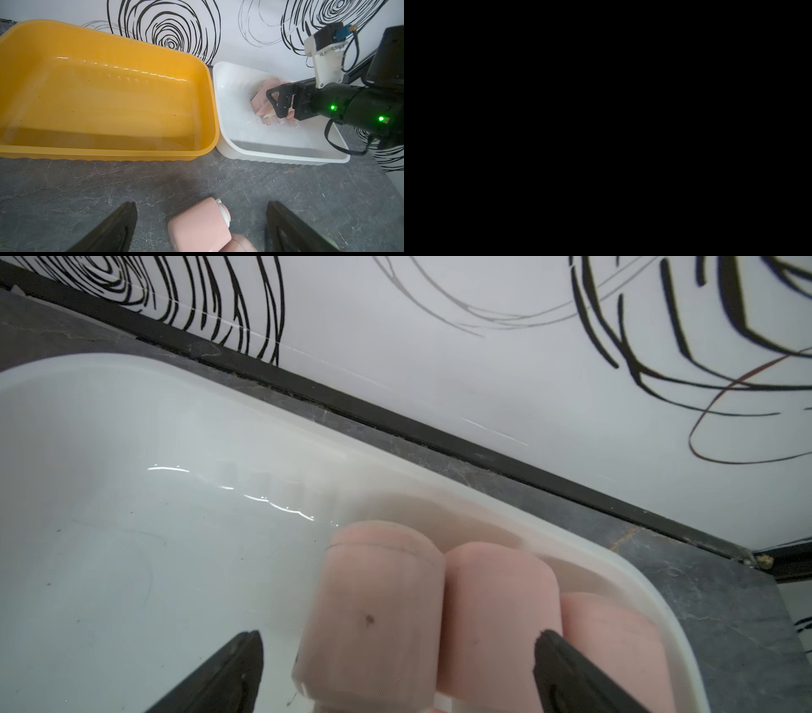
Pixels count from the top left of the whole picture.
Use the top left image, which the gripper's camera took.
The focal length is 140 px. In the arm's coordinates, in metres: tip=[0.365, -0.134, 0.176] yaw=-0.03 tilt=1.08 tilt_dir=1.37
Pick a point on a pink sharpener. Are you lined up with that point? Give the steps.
Pink sharpener: at (199, 225)
Going straight down, the gripper lands at: (175, 215)
Offset right in the picture ~ 0.028 m
Offset up in the picture ~ -0.008 m
Picture right, in the arm's axes = (cos(yaw), sin(yaw)) = (cos(-0.03), sin(-0.03)) = (1.000, -0.030)
Picture up, in the arm's axes = (-sin(yaw), cos(yaw)) = (0.030, 1.000)
Move = offset right * picture right + offset up * picture up = 0.028 * (1.000, -0.030) + (-0.008) * (0.030, 1.000) = (0.028, -0.009) m
New position = tip + move = (0.365, -0.134) + (0.028, -0.009) = (0.393, -0.143) m
Length of the move = sqrt(0.028**2 + (-0.009)**2) = 0.029 m
Lined up (within 0.02 m)? 0.029 >= 0.02, so no
